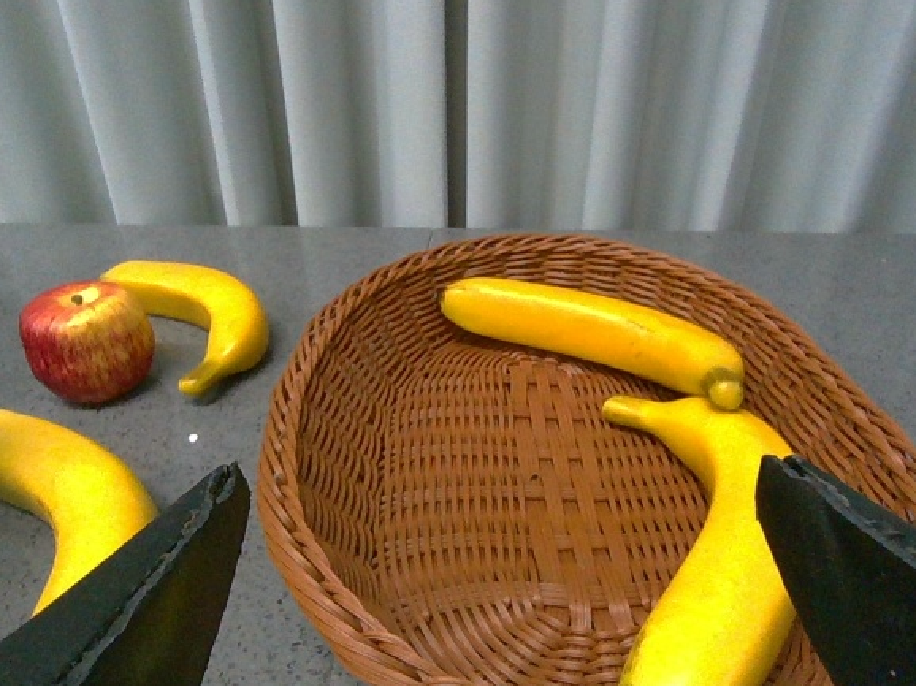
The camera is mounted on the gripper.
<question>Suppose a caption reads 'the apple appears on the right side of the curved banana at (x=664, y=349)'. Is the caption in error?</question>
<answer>yes</answer>
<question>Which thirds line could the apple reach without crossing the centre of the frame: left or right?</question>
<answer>left</answer>
